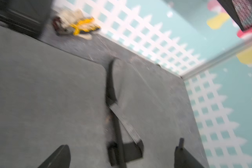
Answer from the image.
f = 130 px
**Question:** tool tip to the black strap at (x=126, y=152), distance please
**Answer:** Approximately 10.1 inches.

